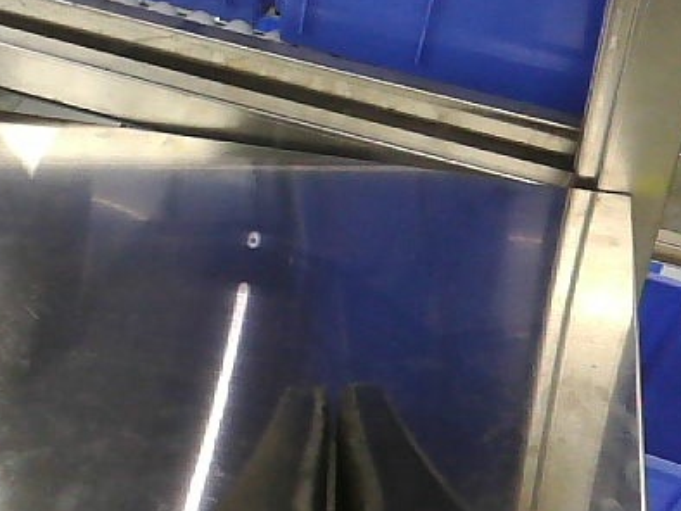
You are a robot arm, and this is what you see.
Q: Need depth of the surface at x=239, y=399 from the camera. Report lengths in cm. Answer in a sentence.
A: From where the picture was taken, the surface at x=239, y=399 is about 44.0 centimeters away.
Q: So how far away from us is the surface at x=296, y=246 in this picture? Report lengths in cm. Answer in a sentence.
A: Relative to the camera, the surface at x=296, y=246 sits at a depth of 55.2 centimeters.
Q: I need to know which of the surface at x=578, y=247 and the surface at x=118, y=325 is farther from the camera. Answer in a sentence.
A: Between the surface at x=578, y=247 and the surface at x=118, y=325, the more distant from the lens is the surface at x=578, y=247.
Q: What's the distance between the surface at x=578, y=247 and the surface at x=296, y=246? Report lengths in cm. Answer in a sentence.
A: distance from the surface at x=578, y=247 to the surface at x=296, y=246 is roughly 18.3 centimeters
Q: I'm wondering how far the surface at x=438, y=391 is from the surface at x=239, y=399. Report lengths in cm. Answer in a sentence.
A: The Euclidean distance from the surface at x=239, y=399 to the surface at x=438, y=391 measures 10.4 centimeters.
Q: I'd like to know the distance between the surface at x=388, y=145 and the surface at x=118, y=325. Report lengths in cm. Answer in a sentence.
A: The actual distance between the surface at x=388, y=145 and the surface at x=118, y=325 is close to 26.3 centimeters.
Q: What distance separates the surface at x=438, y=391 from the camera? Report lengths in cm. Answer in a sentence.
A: The surface at x=438, y=391 is at a depth of 45.0 centimeters.
